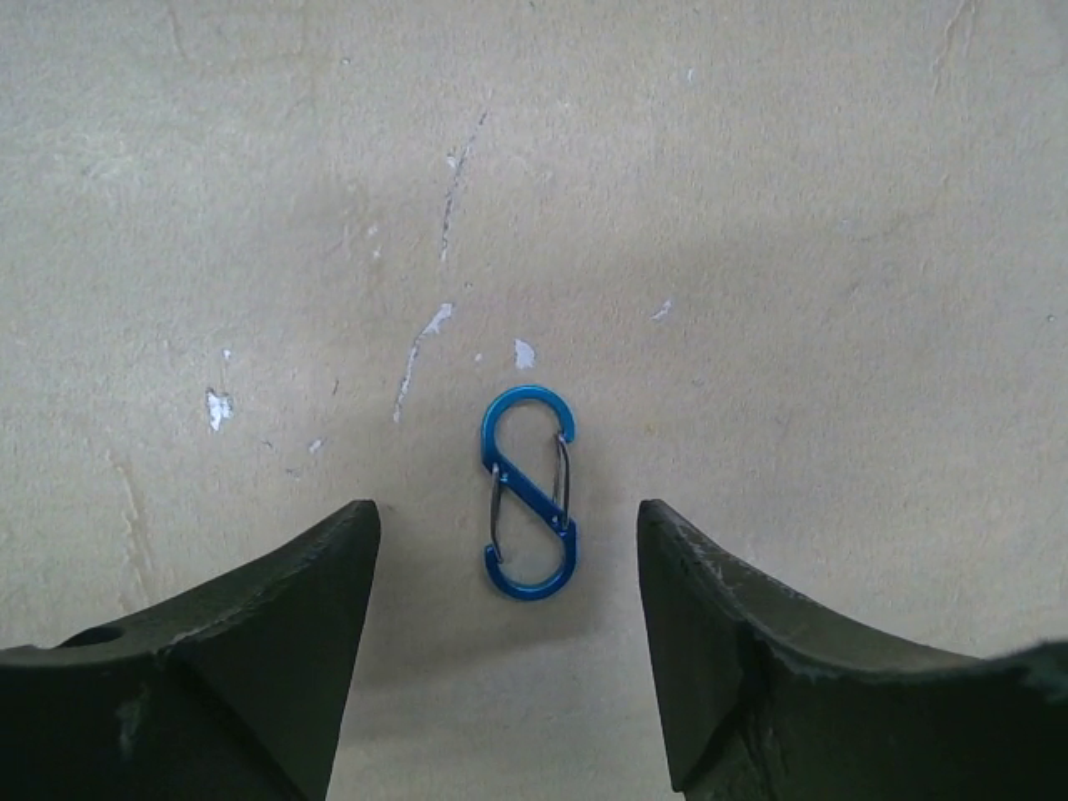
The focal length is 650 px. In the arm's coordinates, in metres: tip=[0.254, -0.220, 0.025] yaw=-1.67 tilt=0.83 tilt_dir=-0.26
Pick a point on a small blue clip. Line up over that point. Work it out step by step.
Small blue clip: pixel (506, 474)
Going straight down, the gripper lands at: (500, 507)
Gap right in the picture ≈ 0.001 m
Gap up in the picture ≈ 0.008 m
Picture right, in the arm's axes = (cos(yaw), sin(yaw)) = (cos(-1.67), sin(-1.67)) = (-0.099, -0.995)
Picture up, in the arm's axes = (-sin(yaw), cos(yaw)) = (0.995, -0.099)
Move = gap right · picture right + gap up · picture up = 0.001 · (-0.099, -0.995) + 0.008 · (0.995, -0.099) = (0.008, -0.002) m
Target = tip + move = (0.254, -0.220) + (0.008, -0.002) = (0.262, -0.222) m
Distance to move = √(0.008² + (-0.002)²) = 0.008 m
Already lined up (within 0.02 m)? 0.008 < 0.02, so yes
